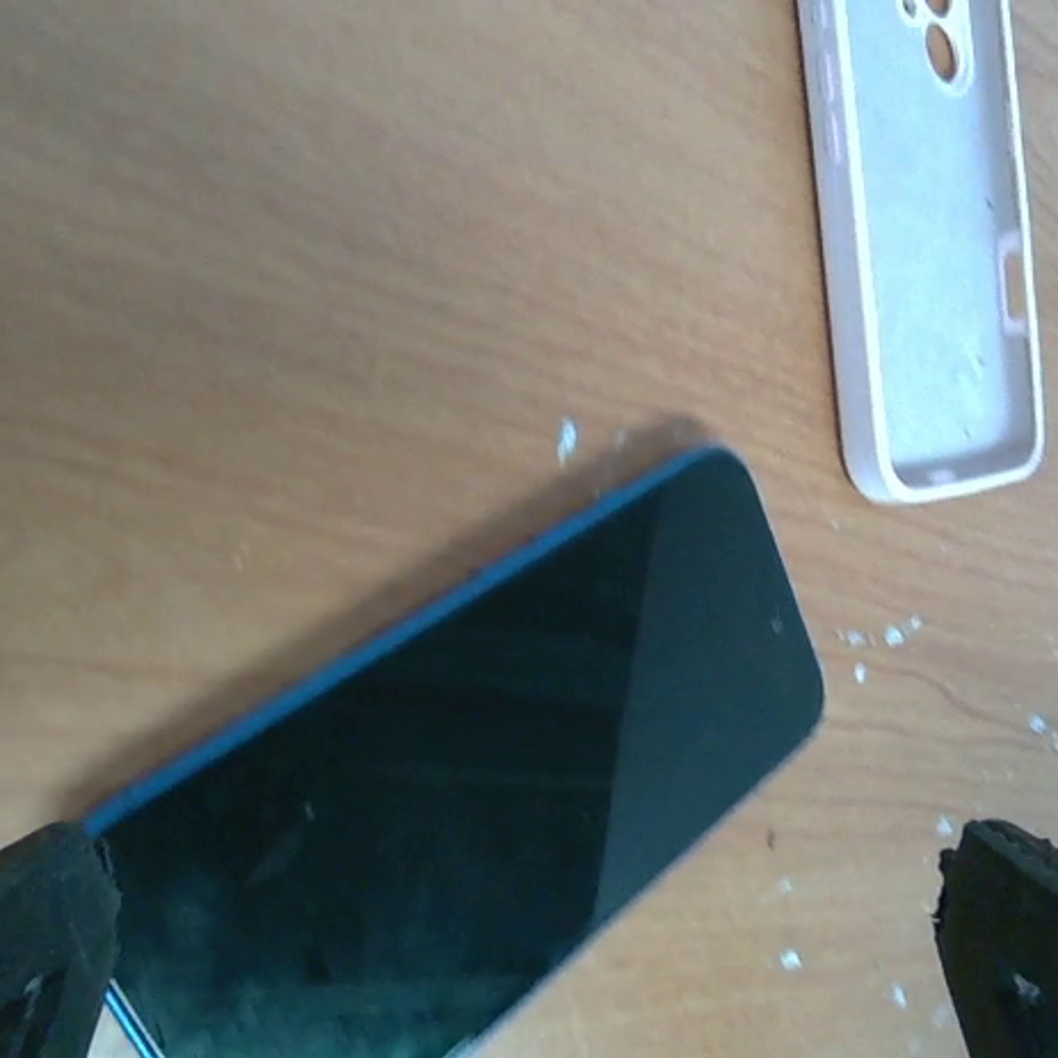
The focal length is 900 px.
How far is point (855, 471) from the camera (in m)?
0.22
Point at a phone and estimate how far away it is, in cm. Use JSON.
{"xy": [375, 862], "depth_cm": 14.4}
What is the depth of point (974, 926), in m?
0.09
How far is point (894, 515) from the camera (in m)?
0.23
